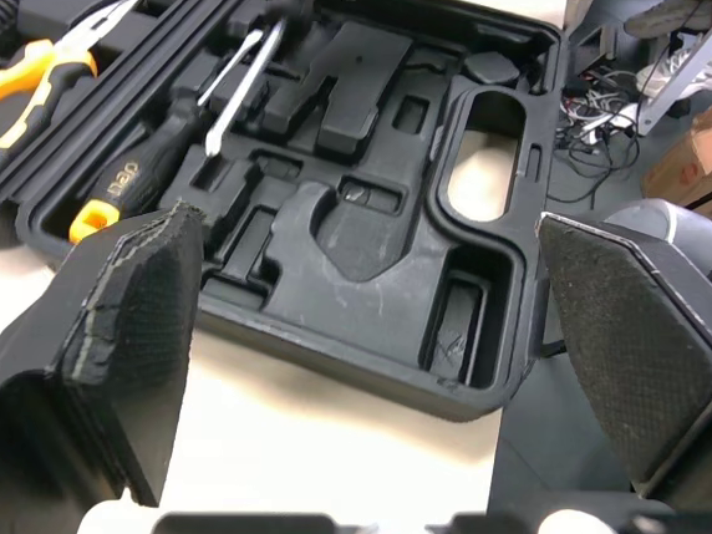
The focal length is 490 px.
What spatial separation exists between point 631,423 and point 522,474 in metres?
0.117

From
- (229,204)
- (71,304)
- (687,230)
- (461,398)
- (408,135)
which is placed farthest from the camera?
(687,230)

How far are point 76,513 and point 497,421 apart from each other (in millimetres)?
150

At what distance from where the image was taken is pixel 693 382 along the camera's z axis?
0.200 feet

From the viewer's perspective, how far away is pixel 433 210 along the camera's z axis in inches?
7.90

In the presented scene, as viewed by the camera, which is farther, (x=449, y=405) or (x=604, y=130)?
(x=604, y=130)

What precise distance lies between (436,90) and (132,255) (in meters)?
0.235

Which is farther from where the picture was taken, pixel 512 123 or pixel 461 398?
pixel 512 123

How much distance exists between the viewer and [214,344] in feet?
0.623

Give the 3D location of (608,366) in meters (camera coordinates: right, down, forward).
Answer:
(0.040, 0.016, 0.078)

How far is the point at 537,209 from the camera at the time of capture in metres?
0.202

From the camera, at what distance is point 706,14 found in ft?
4.457

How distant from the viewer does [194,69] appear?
24.2cm

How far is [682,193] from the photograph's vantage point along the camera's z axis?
1091 millimetres

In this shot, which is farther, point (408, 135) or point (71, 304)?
point (408, 135)

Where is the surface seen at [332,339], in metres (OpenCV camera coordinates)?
(-0.008, 0.025, 0.171)

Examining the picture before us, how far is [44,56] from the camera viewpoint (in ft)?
0.743

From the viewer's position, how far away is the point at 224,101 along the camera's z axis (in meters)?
0.234

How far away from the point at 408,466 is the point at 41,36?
27.4cm

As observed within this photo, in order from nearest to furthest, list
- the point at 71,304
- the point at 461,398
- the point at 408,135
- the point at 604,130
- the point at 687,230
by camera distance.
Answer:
the point at 71,304 → the point at 461,398 → the point at 408,135 → the point at 687,230 → the point at 604,130

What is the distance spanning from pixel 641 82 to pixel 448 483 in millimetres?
1483

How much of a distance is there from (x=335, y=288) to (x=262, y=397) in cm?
4.8

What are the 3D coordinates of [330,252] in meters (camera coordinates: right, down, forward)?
(-0.011, -0.006, 0.206)
